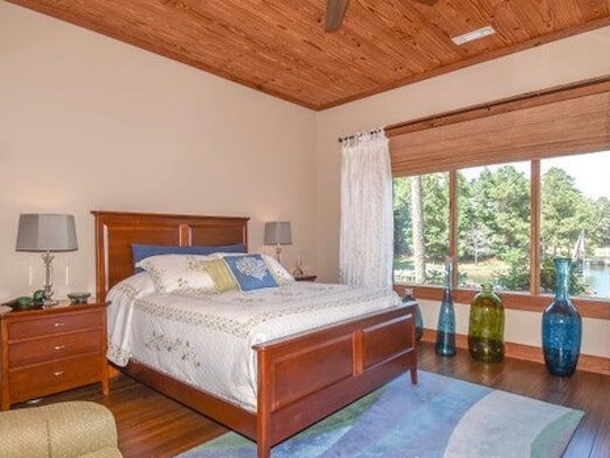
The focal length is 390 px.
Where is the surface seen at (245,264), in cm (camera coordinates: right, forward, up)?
(-50, 333, -30)

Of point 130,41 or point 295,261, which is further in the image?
point 295,261

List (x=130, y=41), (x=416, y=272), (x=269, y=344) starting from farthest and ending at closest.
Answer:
1. (x=416, y=272)
2. (x=130, y=41)
3. (x=269, y=344)

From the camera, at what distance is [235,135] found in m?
4.50

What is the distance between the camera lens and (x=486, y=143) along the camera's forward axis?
3.85 m

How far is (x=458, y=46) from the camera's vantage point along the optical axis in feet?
11.8

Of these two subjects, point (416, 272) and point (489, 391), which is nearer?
point (489, 391)

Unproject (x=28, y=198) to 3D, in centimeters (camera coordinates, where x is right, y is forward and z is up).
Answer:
(-211, 307, 23)

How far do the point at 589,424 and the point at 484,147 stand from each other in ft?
8.24

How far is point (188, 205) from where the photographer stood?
4.07m

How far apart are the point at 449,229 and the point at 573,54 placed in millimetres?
1921

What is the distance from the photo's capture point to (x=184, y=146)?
404cm

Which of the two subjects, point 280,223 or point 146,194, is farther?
point 280,223

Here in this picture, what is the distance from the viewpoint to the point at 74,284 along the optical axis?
3317 mm

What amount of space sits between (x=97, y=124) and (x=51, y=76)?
46 cm

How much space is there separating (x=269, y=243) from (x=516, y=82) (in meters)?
3.02

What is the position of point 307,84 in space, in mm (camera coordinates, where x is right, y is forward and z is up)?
(35, 4583, 1680)

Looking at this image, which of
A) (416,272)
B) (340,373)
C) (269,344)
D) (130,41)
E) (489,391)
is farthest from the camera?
(416,272)

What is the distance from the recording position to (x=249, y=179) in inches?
183

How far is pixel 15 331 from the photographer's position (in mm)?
2587

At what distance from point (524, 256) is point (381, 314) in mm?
1897

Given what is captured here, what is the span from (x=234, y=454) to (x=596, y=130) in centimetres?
366

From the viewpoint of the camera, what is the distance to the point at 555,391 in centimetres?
289
